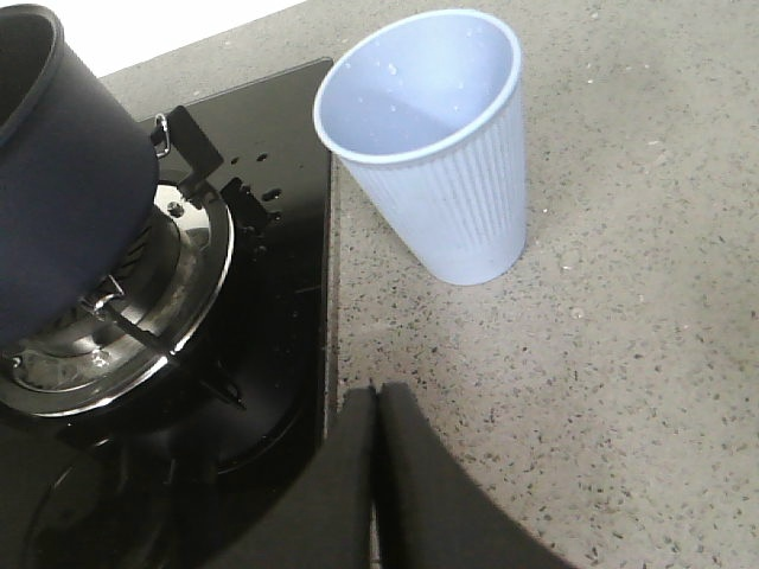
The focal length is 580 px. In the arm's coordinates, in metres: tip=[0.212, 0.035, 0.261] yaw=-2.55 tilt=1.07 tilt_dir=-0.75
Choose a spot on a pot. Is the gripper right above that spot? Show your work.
Pot: at (77, 159)
Going straight down, the gripper lands at: (528, 562)
Gap right in the picture: about -0.144 m
Gap up in the picture: about 0.155 m
Picture right, in the arm's axes = (cos(yaw), sin(yaw)) = (cos(-2.55), sin(-2.55)) = (-0.830, -0.558)
Picture up, in the arm's axes = (-sin(yaw), cos(yaw)) = (0.558, -0.830)
Move = gap right * picture right + gap up * picture up = -0.144 * (-0.830, -0.558) + 0.155 * (0.558, -0.830) = (0.206, -0.048) m
Target = tip + move = (0.212, 0.035) + (0.206, -0.048) = (0.418, -0.013) m
Length of the move = sqrt(0.206^2 + (-0.048)^2) = 0.212 m
Lined up (within 0.02 m)? 0.212 >= 0.02, so no
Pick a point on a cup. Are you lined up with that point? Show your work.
Cup: at (418, 109)
Going straight down, the gripper lands at: (528, 562)
Gap right in the picture: about -0.003 m
Gap up in the picture: about 0.184 m
Picture right, in the arm's axes = (cos(yaw), sin(yaw)) = (cos(-2.55), sin(-2.55)) = (-0.830, -0.558)
Picture up, in the arm's axes = (-sin(yaw), cos(yaw)) = (0.558, -0.830)
Move = gap right * picture right + gap up * picture up = -0.003 * (-0.830, -0.558) + 0.184 * (0.558, -0.830) = (0.105, -0.151) m
Target = tip + move = (0.212, 0.035) + (0.105, -0.151) = (0.317, -0.116) m
Length of the move = sqrt(0.105^2 + (-0.151)^2) = 0.184 m
Lined up (within 0.02 m)? 0.184 >= 0.02, so no
